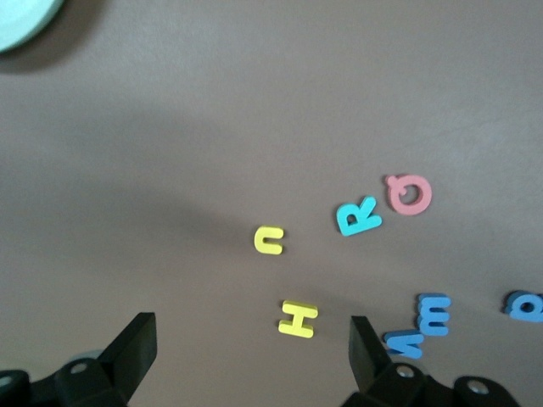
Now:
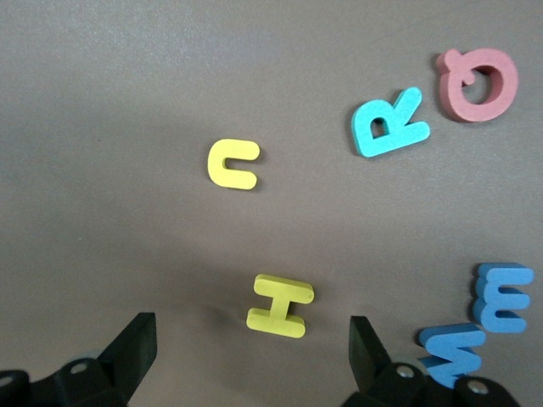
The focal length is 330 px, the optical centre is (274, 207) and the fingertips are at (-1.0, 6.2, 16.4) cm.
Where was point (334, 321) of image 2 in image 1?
[331, 328]
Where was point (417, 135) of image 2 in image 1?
[374, 223]
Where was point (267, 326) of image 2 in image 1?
[291, 330]
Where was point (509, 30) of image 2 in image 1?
[425, 162]
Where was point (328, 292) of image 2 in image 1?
[326, 311]
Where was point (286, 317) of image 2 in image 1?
[301, 325]
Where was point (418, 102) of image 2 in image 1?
[374, 205]
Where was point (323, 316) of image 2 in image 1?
[324, 325]
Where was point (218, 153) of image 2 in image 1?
[260, 235]
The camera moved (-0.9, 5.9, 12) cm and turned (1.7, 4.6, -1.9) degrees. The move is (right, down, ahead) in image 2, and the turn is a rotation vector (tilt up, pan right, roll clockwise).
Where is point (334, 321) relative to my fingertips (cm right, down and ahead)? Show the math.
In image 1: (331, 328)
Lens distortion: small
With the camera's turn undone = (331, 328) rotated by (-1.7, -4.6, 1.9) degrees = (300, 339)
Shift in x = 300 - 334 = -34 px
Pixels from centre = 300 - 274 = 26 px
Depth = (focal length * move right - pixels from centre * move ahead) / shift = (330 * (-0.9) - 26 * 12) / (-34) = (-297 - 312) / (-34) = -609 / (-34) = 17.9 cm
Right of the camera = (x - centre x) * depth / focal length = (334 - 274) * 17.9 / 330 = 3.3 cm
Down from the camera = (y - centre y) * depth / focal length = (321 - 207) * 17.9 / 330 = 6.2 cm
Offset = (right, down, depth) - fingertips = (3.3, 6.2, 17.9) - (-1.0, 6.2, 16.4) = (4.3, 0.0, 1.5) cm
Is that point where the fingertips would close? maybe
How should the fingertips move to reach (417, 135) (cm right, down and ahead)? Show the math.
In image 1: (374, 223)
Lens distortion: small
With the camera's turn undone = (374, 223) rotated by (-1.7, -4.6, 1.9) degrees = (345, 235)
Shift in y = 235 - 135 = 100 px
Pixels from centre = 235 - 207 = 28 px
Depth = (focal length * move down - pixels from centre * move ahead) / shift = (330 * 5.9 - 28 * 12) / 100 = (1947 - 336) / 100 = 1611 / 100 = 16.1 cm
Right of the camera = (x - centre x) * depth / focal length = (417 - 274) * 16.1 / 330 = 7.0 cm
Down from the camera = (y - centre y) * depth / focal length = (135 - 207) * 16.1 / 330 = -3.5 cm
Offset = (right, down, depth) - fingertips = (7.0, -3.5, 16.1) - (-1.0, 6.2, 16.4) = (8.0, -9.7, -0.3) cm
Is that point where the fingertips would close? no
